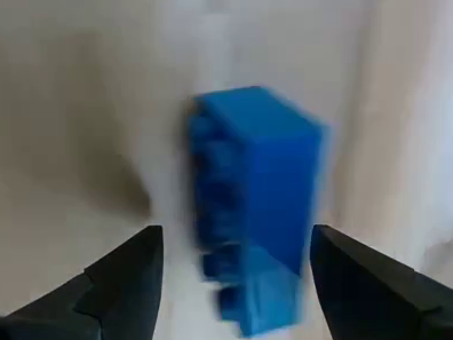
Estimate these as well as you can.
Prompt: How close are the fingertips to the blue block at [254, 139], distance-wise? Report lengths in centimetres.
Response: 4.1 centimetres.

